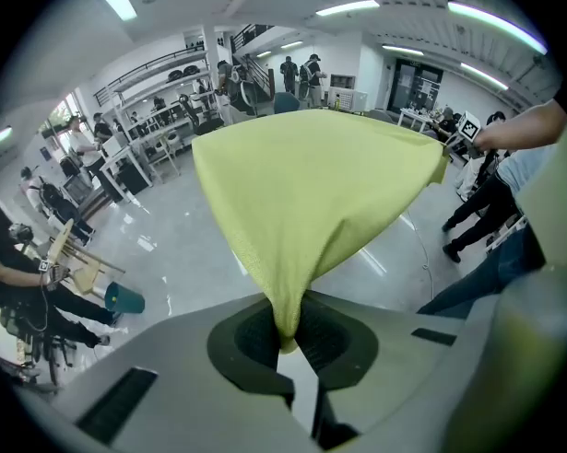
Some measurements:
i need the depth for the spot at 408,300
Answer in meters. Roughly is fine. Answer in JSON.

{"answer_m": 1.0}

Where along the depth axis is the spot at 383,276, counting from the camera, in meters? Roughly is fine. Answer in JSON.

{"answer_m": 1.2}

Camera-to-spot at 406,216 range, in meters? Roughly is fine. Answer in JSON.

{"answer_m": 1.6}

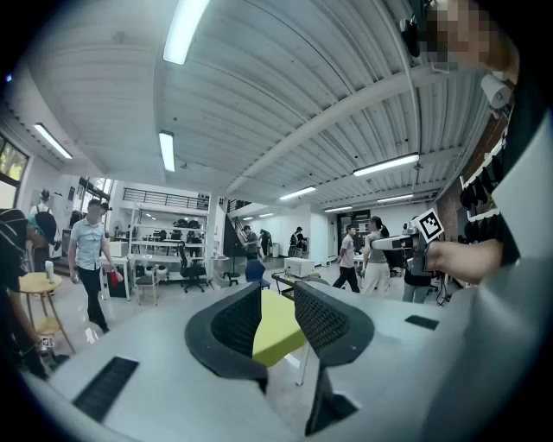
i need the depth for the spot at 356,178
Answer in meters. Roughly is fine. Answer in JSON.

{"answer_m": 4.3}

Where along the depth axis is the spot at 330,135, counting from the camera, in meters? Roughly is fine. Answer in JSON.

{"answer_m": 2.5}

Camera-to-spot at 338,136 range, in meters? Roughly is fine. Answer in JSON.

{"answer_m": 2.5}

